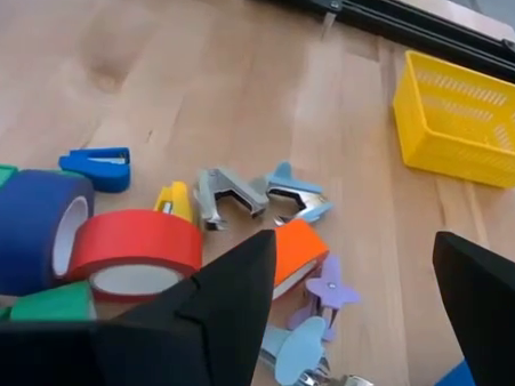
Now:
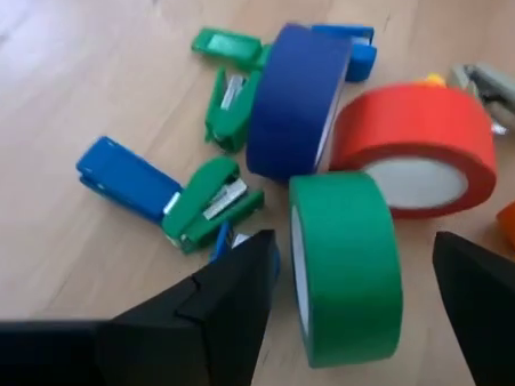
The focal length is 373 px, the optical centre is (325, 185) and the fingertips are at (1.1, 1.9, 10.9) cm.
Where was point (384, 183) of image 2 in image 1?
[113, 282]
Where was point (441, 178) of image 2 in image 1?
[157, 274]
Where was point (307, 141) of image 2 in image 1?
[35, 264]
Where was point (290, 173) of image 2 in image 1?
[24, 291]
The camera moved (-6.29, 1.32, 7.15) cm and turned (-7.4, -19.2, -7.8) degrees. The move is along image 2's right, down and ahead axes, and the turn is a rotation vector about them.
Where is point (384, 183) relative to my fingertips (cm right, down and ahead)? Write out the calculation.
Match in image 1: (113, 282)
Lens distortion: small
With the camera's turn undone = (113, 282) rotated by (7.4, 19.2, 7.8) degrees = (252, 206)
Disparity in x = 252 - 384 = -132 px
Pixels from centre = 252 - 325 = -73 px
Depth = (focal length * move right - pixels from centre * move ahead) / disparity = (373 * (-6.29) - (-73) * 7.15) / (-132) = (-2346.17 - (-521.95)) / (-132) = -1824.22 / (-132) = 13.8 cm
Right of the camera = (x - centre x) * depth / focal length = (384 - 325) * 13.8 / 373 = 2.2 cm
Down from the camera = (y - centre y) * depth / focal length = (183 - 185) * 13.8 / 373 = -0.1 cm
From the fingertips = (right, down, depth) - fingertips = (2.2, -0.1, 13.8) - (1.1, 1.9, 10.9) = (1.1, -2.0, 2.9) cm
Between the fingers? no
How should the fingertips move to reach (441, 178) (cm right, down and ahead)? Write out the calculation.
Match in image 1: (157, 274)
Lens distortion: small
With the camera's turn undone = (157, 274) rotated by (7.4, 19.2, 7.8) degrees = (287, 206)
Disparity in x = 287 - 441 = -154 px
Pixels from centre = 287 - 325 = -38 px
Depth = (focal length * move right - pixels from centre * move ahead) / disparity = (373 * (-6.29) - (-38) * 7.15) / (-154) = (-2346.17 - (-271.7)) / (-154) = -2074.47 / (-154) = 13.5 cm
Right of the camera = (x - centre x) * depth / focal length = (441 - 325) * 13.5 / 373 = 4.2 cm
Down from the camera = (y - centre y) * depth / focal length = (178 - 185) * 13.5 / 373 = -0.3 cm
From the fingertips = (right, down, depth) - fingertips = (4.2, -0.3, 13.5) - (1.1, 1.9, 10.9) = (3.1, -2.2, 2.6) cm
Between the fingers? no
